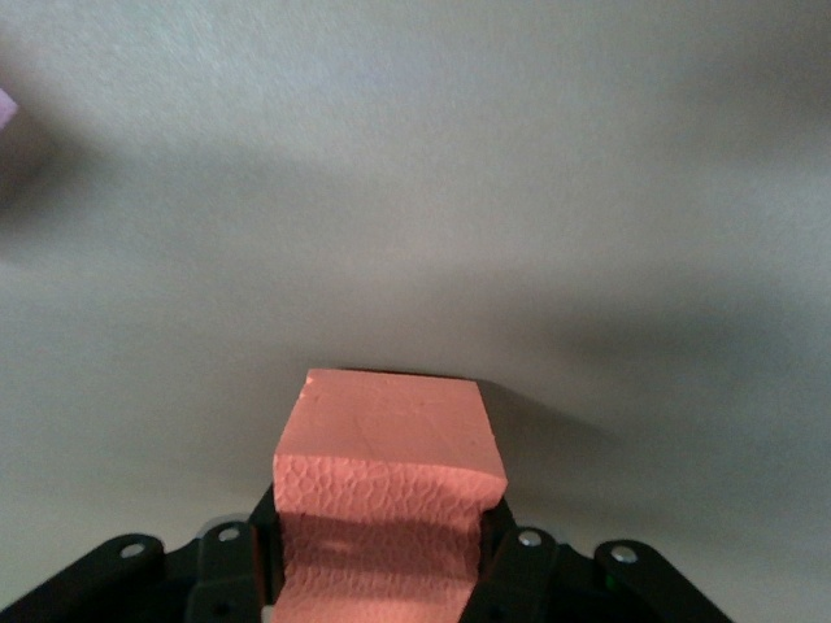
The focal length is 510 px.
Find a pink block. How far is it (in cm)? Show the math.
Position in the image: (387, 464)
Edges: (275, 496), (498, 498)
Size in the image = √((498 - 275)² + (498 - 496)²) = 223 px
True size ≈ 5.8 cm
Distance = focal length × true size / size in the image = 510 × 5.8 / 223 = 13.3 cm
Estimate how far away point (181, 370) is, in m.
0.19
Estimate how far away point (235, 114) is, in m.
0.17
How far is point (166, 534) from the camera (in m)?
0.22
